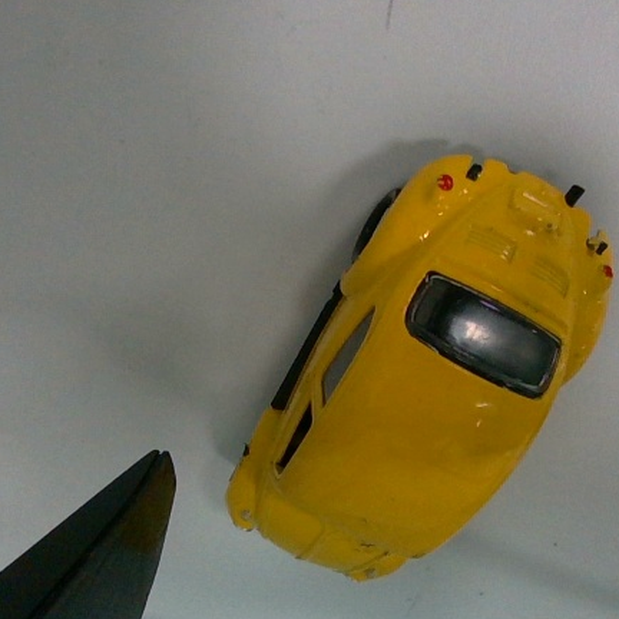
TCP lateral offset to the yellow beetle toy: Right: 0.6 cm.
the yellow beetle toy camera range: 9.3 cm.
